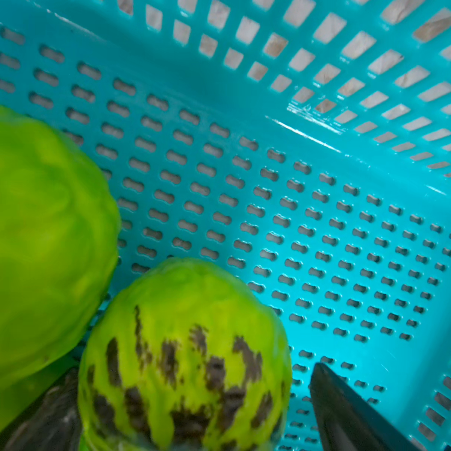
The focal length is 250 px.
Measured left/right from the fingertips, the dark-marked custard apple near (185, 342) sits 0.4 centimeters left.
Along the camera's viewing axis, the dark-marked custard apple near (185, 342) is 6.3 centimeters out.
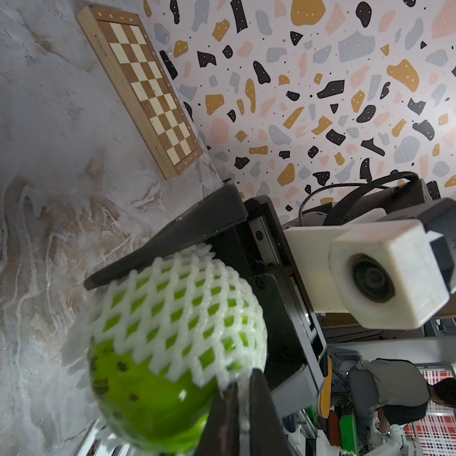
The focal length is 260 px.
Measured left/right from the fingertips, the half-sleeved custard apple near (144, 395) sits 3.6 centimeters left.
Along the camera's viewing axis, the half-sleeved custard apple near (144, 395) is 9.0 centimeters out.
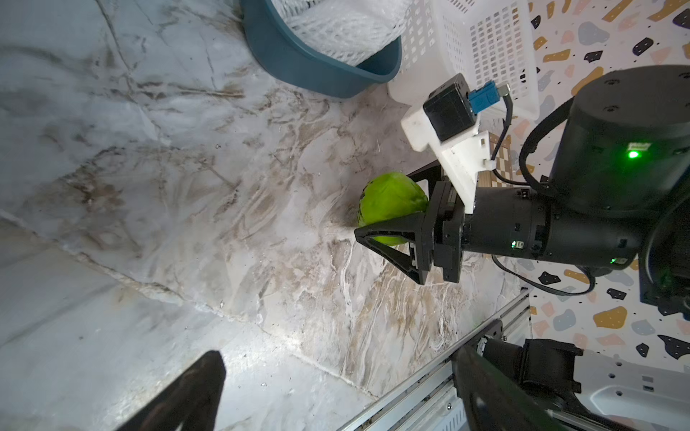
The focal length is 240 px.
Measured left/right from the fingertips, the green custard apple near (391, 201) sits 5.0 centimeters right.
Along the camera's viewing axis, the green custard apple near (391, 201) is 23.9 centimeters out.
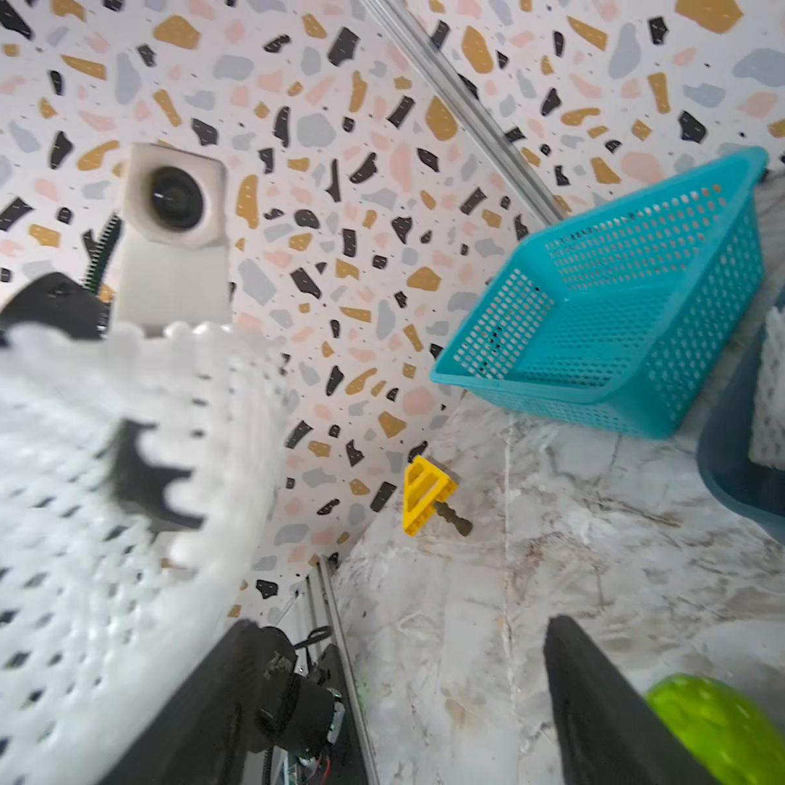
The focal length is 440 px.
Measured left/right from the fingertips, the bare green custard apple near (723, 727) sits 14.8 centimeters right.
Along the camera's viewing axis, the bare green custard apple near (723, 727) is 20.4 centimeters out.
